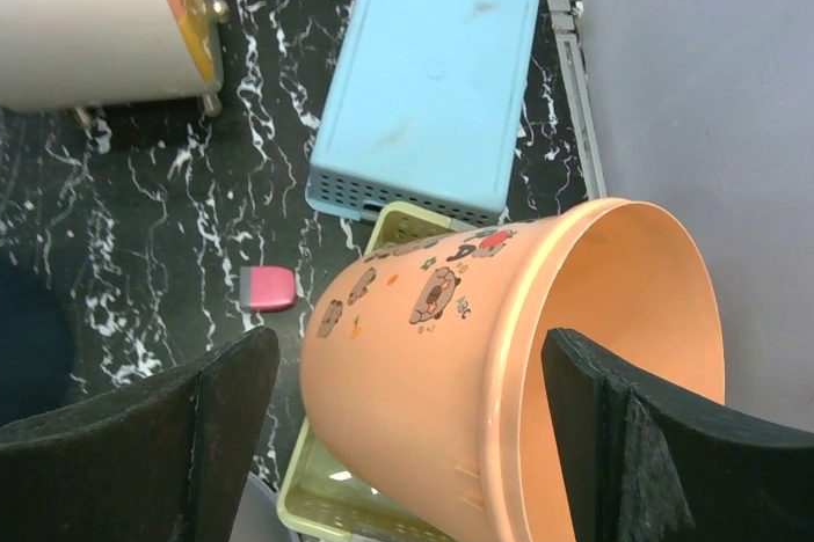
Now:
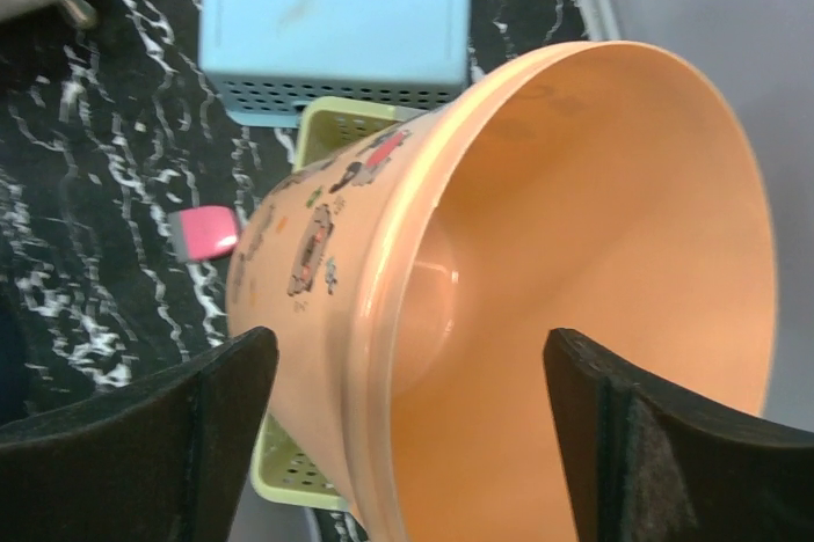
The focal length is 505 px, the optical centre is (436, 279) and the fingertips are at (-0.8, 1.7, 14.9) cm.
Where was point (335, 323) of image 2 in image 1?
[470, 340]
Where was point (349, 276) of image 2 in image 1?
[485, 309]
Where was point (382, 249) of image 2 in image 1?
[517, 295]
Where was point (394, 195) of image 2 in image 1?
[526, 264]
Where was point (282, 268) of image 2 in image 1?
[399, 306]
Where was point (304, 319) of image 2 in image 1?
[430, 338]
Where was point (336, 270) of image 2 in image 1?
[470, 304]
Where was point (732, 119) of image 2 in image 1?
[703, 269]
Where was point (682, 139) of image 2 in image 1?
[669, 277]
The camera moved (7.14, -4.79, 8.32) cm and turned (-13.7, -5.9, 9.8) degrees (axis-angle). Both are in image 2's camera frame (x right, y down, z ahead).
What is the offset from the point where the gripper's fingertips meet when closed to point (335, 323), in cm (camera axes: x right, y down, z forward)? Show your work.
In image 1: (470, 340)
Lens distortion: small
With the camera's turn undone = (470, 340) rotated by (13.7, 5.9, -9.8) degrees = (523, 208)
Parallax in x = 523 - 335 = 188 px
Pixels from centre = 523 - 436 = 87 px
Depth = (focal length * move right - pixels from centre * move ahead) / parallax = (505 * 7.14 - 87 * 8.32) / 188 = (3605.7 - 723.84) / 188 = 2881.86 / 188 = 15.3 cm
Right of the camera = (x - centre x) * depth / focal length = (335 - 436) * 15.3 / 505 = -3.1 cm
Down from the camera = (y - centre y) * depth / focal length = (323 - 279) * 15.3 / 505 = 1.3 cm
From the fingertips = (right, down, depth) - fingertips = (-3.1, 1.3, 15.3) - (-0.8, 1.7, 14.9) = (-2.3, -0.4, 0.4) cm
Between the fingers? maybe
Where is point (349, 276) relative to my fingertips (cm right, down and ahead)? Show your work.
In image 1: (485, 309)
Lens distortion: small
With the camera's turn undone = (485, 309) rotated by (13.7, 5.9, -9.8) degrees = (533, 173)
Parallax in x = 533 - 349 = 184 px
Pixels from centre = 533 - 436 = 97 px
Depth = (focal length * move right - pixels from centre * move ahead) / parallax = (505 * 7.14 - 97 * 8.32) / 184 = (3605.7 - 807.04) / 184 = 2798.66 / 184 = 15.2 cm
Right of the camera = (x - centre x) * depth / focal length = (349 - 436) * 15.2 / 505 = -2.6 cm
Down from the camera = (y - centre y) * depth / focal length = (276 - 279) * 15.2 / 505 = -0.1 cm
From the fingertips = (right, down, depth) - fingertips = (-2.6, -0.1, 15.2) - (-0.8, 1.7, 14.9) = (-1.8, -1.8, 0.3) cm
Between the fingers? no
